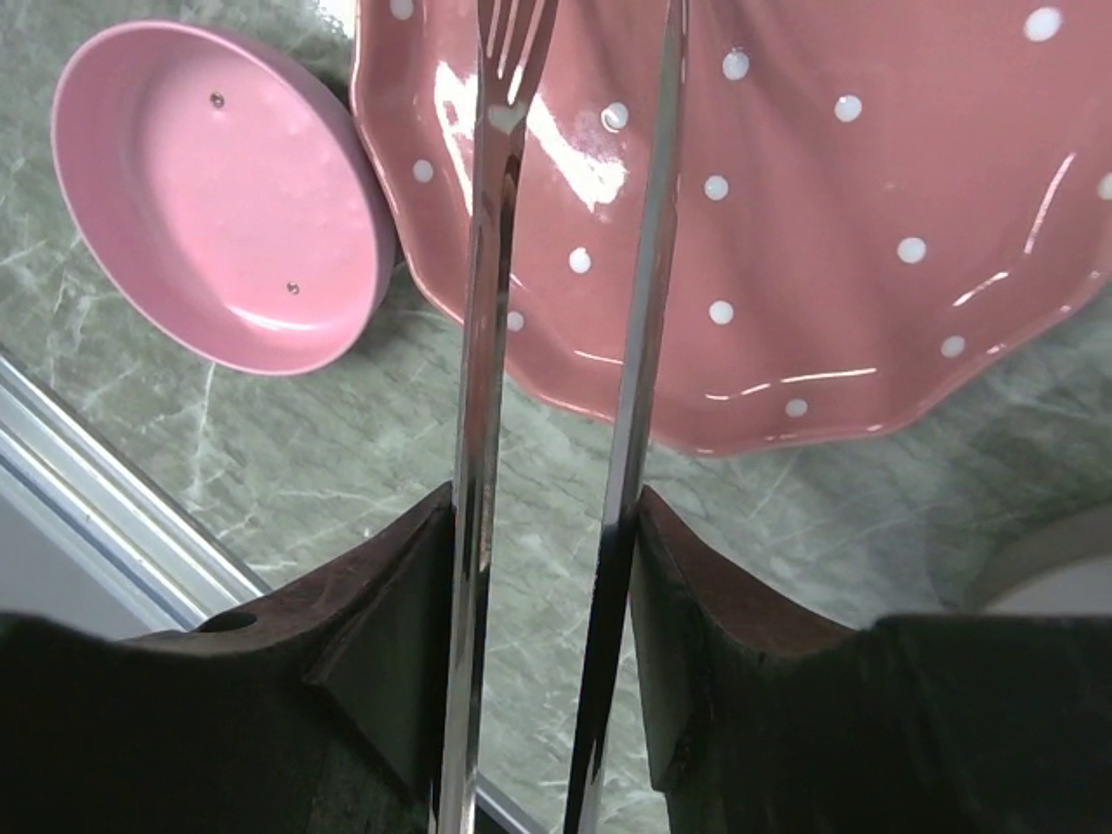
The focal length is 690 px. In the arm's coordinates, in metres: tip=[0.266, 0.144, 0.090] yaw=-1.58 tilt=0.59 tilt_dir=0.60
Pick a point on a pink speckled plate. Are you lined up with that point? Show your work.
Pink speckled plate: at (834, 228)
Going straight down, the gripper lands at: (624, 403)
Offset right in the image ≈ 0.051 m
Offset up in the image ≈ 0.050 m
Image right, in the arm's axes = (cos(yaw), sin(yaw)) = (cos(-1.58), sin(-1.58)) = (-0.009, -1.000)
Image up, in the arm's axes = (-sin(yaw), cos(yaw)) = (1.000, -0.009)
Move = offset right × image right + offset up × image up = 0.051 × (-0.009, -1.000) + 0.050 × (1.000, -0.009) = (0.050, -0.051) m
New position = tip + move = (0.266, 0.144) + (0.050, -0.051) = (0.316, 0.093) m
Distance to move = √(0.050² + (-0.051)²) = 0.071 m
Lined up (within 0.02 m)? 0.071 ≥ 0.02, so no
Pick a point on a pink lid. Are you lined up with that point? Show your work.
Pink lid: at (219, 200)
Going straight down, the gripper lands at: (624, 403)
Offset right in the image ≈ -0.151 m
Offset up in the image ≈ 0.051 m
Image right, in the arm's axes = (cos(yaw), sin(yaw)) = (cos(-1.58), sin(-1.58)) = (-0.009, -1.000)
Image up, in the arm's axes = (-sin(yaw), cos(yaw)) = (1.000, -0.009)
Move = offset right × image right + offset up × image up = -0.151 × (-0.009, -1.000) + 0.051 × (1.000, -0.009) = (0.052, 0.151) m
New position = tip + move = (0.266, 0.144) + (0.052, 0.151) = (0.318, 0.295) m
Distance to move = √(0.052² + 0.151²) = 0.160 m
Lined up (within 0.02 m)? 0.160 ≥ 0.02, so no
